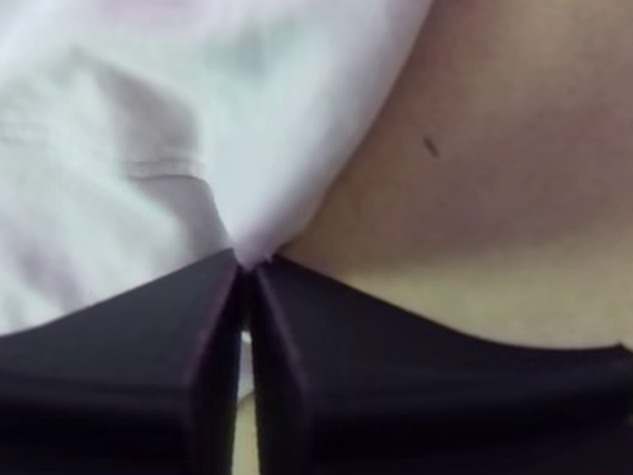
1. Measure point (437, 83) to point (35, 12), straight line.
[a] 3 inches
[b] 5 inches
a
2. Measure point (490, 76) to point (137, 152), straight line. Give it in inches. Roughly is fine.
3 inches
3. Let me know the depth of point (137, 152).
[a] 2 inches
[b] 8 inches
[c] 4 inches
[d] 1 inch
c
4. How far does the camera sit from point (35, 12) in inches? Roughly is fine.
4 inches
